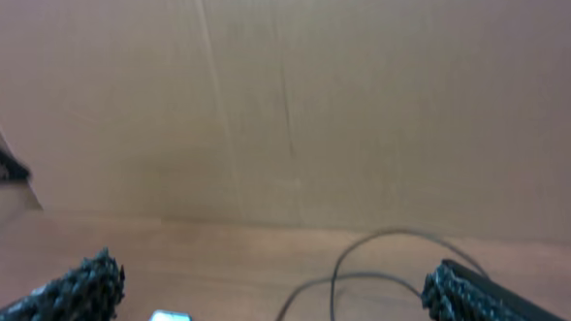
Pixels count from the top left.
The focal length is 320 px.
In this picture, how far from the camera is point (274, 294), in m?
0.565 m
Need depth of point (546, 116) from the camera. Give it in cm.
49.1 cm
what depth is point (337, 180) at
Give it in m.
0.641 m
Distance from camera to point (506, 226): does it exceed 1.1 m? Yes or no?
no
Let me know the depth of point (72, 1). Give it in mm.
614 mm
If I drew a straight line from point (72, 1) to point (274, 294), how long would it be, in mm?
691 mm
